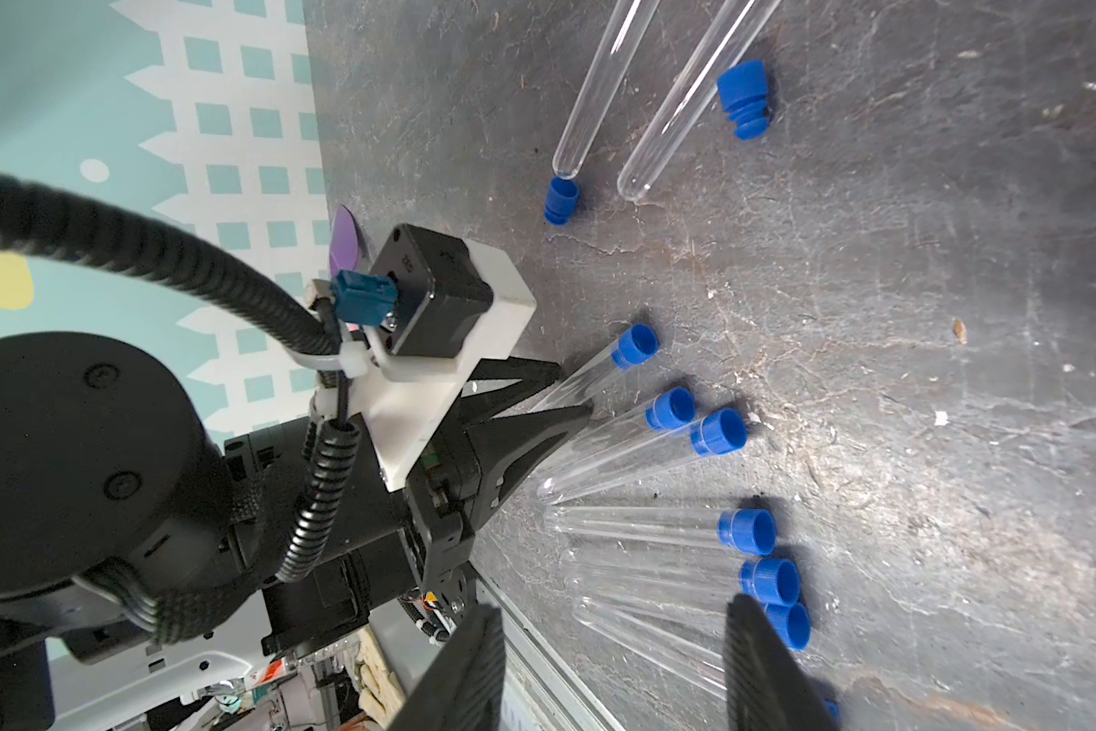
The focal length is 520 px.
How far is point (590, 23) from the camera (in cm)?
23.0
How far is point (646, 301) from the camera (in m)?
0.234
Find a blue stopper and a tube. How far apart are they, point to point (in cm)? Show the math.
Blue stopper: at (749, 530), depth ≈ 19.6 cm
Tube: at (723, 54), depth ≈ 18.4 cm
Difference in the image plane ≈ 16.3 cm
Depth difference = 19.6 - 18.4 = 1.2 cm
Distance = sqrt(difference in the image plane^2 + depth difference^2) = sqrt(16.3^2 + 1.2^2) = 16.3 cm
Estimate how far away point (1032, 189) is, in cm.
12.7
